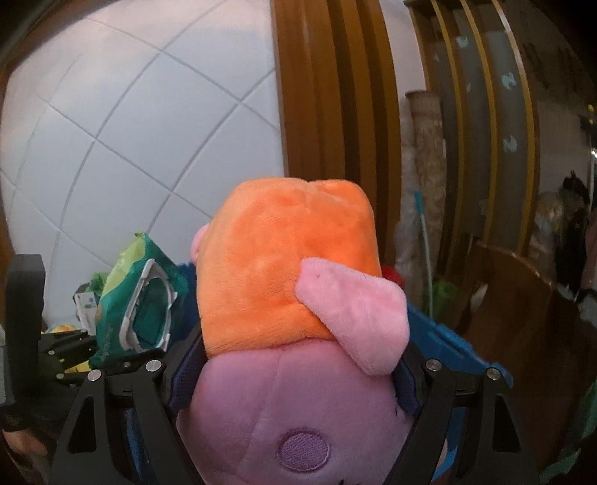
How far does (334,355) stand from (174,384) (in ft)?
0.184

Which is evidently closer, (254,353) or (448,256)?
(254,353)

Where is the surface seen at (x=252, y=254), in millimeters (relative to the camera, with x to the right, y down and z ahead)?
(-16, 0, 90)

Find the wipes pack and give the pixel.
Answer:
[138,302]

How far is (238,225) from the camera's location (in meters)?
0.097

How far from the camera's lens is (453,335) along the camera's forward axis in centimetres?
22.6

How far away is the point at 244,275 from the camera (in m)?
0.086

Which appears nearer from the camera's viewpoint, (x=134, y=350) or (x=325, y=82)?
(x=134, y=350)

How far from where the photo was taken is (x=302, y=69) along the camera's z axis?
0.605 metres

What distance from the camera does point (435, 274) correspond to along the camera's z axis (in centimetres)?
122.0

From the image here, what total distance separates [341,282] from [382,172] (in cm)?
88.8

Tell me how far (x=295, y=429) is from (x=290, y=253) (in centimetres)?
6.3

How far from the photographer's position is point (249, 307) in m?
0.082

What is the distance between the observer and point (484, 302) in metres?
0.702

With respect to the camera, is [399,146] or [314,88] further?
[399,146]

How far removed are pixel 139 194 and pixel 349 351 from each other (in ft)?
2.946

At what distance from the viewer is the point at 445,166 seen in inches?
34.14

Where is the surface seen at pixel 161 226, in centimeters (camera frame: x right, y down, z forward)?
(-50.5, -10.9, 77.1)
